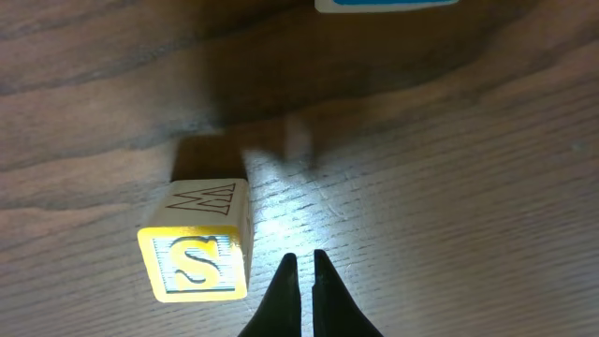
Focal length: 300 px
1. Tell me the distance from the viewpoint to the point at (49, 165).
11.0 centimetres
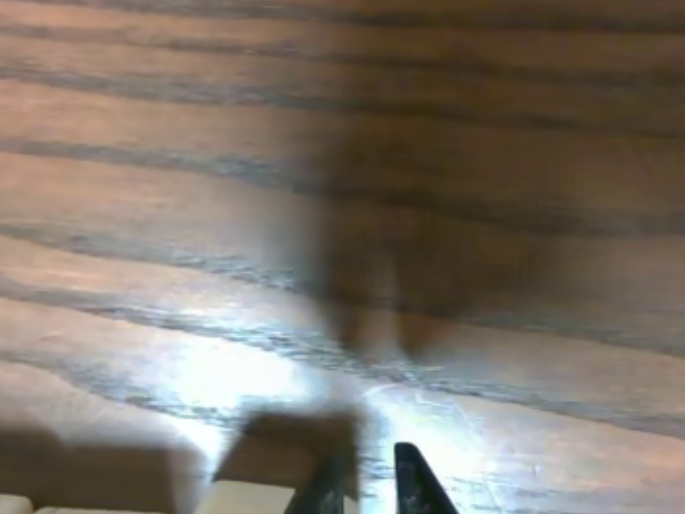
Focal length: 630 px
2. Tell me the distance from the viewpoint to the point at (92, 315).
11.9 centimetres
